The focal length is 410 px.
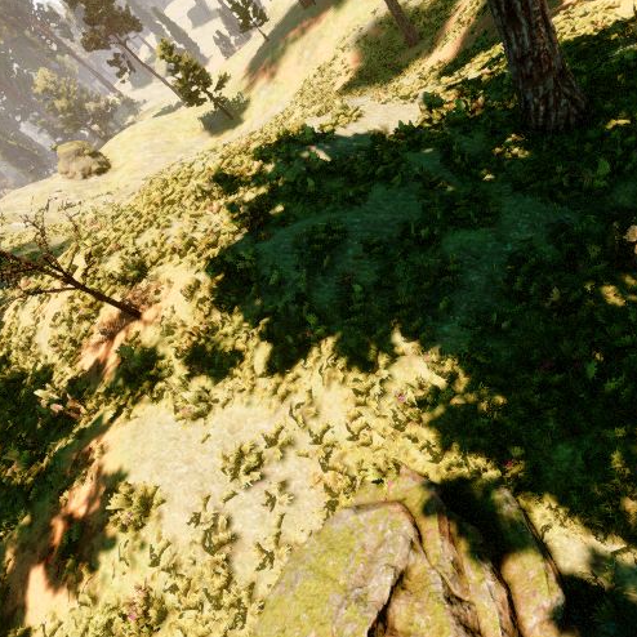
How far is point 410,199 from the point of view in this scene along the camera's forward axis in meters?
9.17

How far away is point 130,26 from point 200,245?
2754 inches

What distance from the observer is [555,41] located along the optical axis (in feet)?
25.5

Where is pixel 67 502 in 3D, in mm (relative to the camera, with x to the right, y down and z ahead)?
(-4636, 3386, 7849)

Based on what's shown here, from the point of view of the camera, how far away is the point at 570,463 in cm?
530

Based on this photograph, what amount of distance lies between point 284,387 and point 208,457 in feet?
5.55

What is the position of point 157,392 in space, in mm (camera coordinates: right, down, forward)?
(-3208, 1469, 8383)

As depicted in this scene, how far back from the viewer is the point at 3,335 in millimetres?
13110

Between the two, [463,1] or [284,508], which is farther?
[463,1]

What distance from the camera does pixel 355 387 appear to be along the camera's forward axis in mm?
6870

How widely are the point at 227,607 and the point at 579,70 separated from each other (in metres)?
13.0

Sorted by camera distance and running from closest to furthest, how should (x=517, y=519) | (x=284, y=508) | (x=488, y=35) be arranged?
(x=517, y=519) → (x=284, y=508) → (x=488, y=35)

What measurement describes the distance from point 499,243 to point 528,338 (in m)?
2.04

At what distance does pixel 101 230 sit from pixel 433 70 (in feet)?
61.3

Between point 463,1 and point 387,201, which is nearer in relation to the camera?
point 387,201

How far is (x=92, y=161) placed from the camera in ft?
125

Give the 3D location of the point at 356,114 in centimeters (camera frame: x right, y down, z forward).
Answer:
(118, -633, 1253)

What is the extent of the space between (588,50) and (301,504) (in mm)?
13965

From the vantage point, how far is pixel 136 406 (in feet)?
27.7

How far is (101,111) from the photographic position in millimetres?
73961

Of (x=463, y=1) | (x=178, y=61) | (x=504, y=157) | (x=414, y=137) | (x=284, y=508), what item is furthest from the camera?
(x=178, y=61)

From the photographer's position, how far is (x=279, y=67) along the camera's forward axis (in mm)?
38440

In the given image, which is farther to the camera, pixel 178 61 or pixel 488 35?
pixel 178 61
